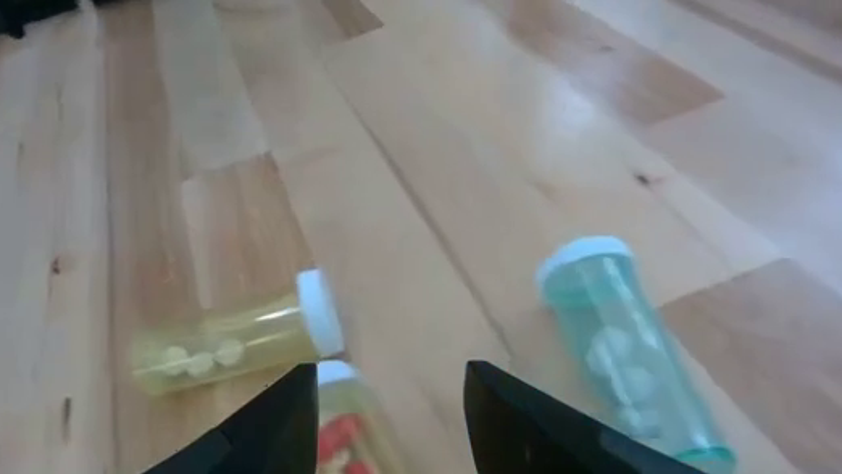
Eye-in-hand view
### By how much should the gripper move forward to bring its tips level with the pale teal bottle near column 631, row 358 (mm)? No need to be exact. Reply in plain English.
Approx. 20 millimeters.

### Camera view: the pale teal bottle near column 631, row 358 left or right of the gripper? Reply in plain English.
Easy: right.

